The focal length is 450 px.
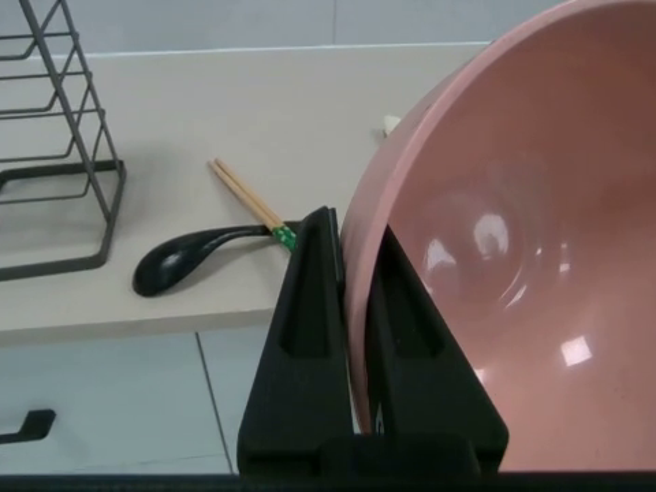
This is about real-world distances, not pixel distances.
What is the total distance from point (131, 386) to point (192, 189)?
18.4cm

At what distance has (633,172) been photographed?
0.148 m

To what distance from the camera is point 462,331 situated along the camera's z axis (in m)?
0.166

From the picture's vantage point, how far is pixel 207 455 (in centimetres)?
45.4

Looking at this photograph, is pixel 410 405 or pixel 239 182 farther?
pixel 239 182

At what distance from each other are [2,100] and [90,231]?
388 mm

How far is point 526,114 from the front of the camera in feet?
0.453

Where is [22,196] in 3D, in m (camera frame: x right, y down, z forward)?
(-0.289, -0.047, 0.413)

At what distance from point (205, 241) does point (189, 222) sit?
68mm

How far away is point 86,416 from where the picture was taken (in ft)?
1.268

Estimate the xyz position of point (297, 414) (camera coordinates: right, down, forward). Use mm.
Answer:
(-5, 25, 65)

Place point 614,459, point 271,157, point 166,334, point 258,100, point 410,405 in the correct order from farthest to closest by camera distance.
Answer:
point 258,100 → point 271,157 → point 166,334 → point 614,459 → point 410,405

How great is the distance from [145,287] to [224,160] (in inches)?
7.91

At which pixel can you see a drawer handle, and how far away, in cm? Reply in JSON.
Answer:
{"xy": [37, 425], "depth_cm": 37.0}

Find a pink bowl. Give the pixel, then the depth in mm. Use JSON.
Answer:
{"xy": [561, 234], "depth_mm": 167}

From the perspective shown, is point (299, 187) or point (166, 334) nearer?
point (166, 334)

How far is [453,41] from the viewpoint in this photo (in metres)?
0.827

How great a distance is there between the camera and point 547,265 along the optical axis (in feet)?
0.556

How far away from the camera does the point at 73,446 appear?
41.9 cm
